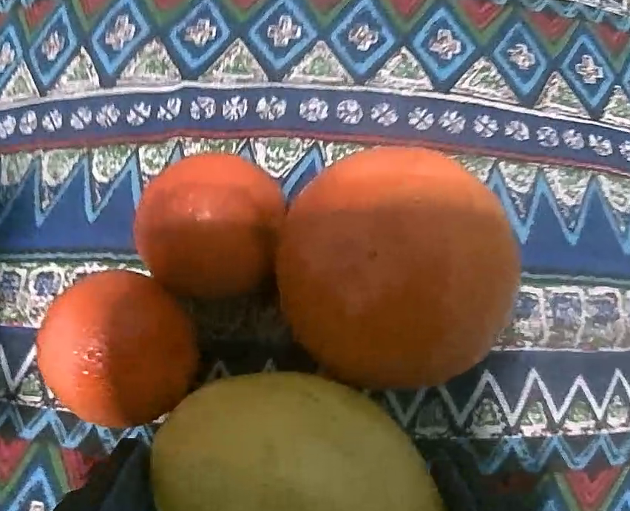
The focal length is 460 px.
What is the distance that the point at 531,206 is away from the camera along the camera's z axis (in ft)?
0.537

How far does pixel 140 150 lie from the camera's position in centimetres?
17.1

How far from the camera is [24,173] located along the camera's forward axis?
167 mm

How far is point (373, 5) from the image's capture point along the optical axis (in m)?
0.185

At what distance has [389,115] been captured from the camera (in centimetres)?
17.6

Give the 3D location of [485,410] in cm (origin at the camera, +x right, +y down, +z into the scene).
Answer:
(5.7, 4.9, 13.7)

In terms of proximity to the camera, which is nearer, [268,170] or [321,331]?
[321,331]

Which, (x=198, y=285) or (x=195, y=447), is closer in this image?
(x=195, y=447)

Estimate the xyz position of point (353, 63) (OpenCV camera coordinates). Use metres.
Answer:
(0.017, -0.082, 0.182)

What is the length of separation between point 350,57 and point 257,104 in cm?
4.5

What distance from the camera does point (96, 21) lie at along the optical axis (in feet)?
0.578

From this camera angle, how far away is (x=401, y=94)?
17.8 cm

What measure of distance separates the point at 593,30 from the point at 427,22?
90mm

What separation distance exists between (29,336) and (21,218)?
0.051 metres

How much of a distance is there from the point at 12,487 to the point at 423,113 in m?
0.213

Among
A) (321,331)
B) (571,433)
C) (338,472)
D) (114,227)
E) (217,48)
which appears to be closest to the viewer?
(338,472)

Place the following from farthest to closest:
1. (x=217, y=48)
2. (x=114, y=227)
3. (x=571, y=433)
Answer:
1. (x=217, y=48)
2. (x=114, y=227)
3. (x=571, y=433)

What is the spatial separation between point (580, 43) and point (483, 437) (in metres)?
0.189

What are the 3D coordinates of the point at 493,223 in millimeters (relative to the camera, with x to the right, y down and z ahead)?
(43, -9, 106)

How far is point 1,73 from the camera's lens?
17.8cm

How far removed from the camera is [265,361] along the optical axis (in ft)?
0.469

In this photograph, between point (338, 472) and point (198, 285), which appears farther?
point (198, 285)
